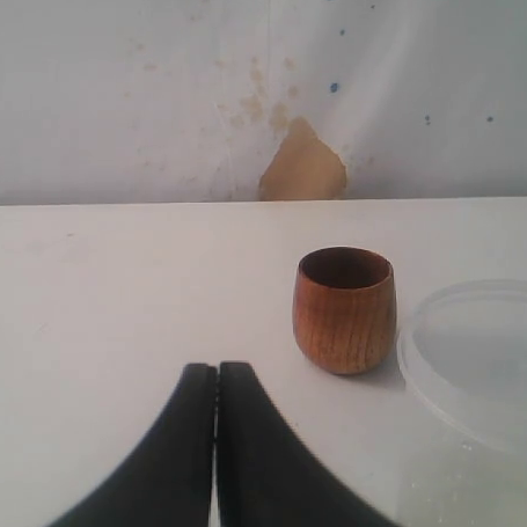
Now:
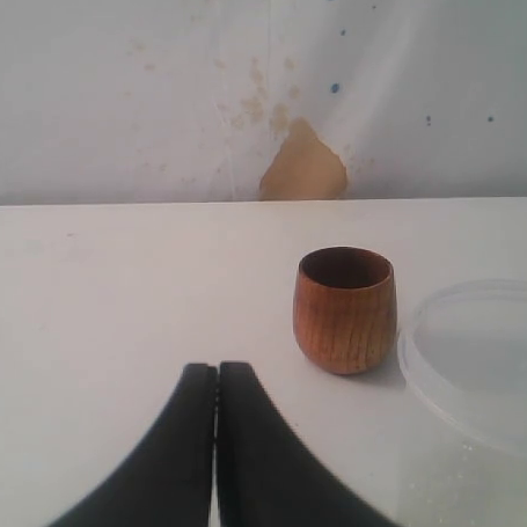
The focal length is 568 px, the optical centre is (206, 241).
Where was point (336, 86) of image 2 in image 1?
[335, 85]
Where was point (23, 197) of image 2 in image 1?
[22, 197]
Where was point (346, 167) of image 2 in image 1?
[346, 166]
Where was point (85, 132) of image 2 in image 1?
[84, 132]
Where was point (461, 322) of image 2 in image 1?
[460, 322]
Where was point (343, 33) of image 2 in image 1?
[342, 32]
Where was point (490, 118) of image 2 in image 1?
[489, 119]
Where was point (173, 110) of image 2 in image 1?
[172, 110]
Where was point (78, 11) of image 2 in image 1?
[77, 10]
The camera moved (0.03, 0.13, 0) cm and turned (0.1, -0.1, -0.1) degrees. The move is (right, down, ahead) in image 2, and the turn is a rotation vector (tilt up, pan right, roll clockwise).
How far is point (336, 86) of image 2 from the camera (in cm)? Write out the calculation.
Match in image 1: (335, 85)
Lens distortion: small
Without the rotation = (335, 85) rotated by (-0.1, 0.1, 0.1) degrees = (336, 86)
Parallax in x = 336 - 336 = 0 px, too small to triangulate
Depth ≈ 63.0 cm
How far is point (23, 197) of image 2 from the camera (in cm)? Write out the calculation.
Match in image 1: (22, 197)
Lens distortion: small
Without the rotation = (22, 197) rotated by (-0.1, 0.1, 0.1) degrees = (23, 198)
Parallax in y = 198 - 197 = 1 px, too small to triangulate
Depth ≈ 76.0 cm
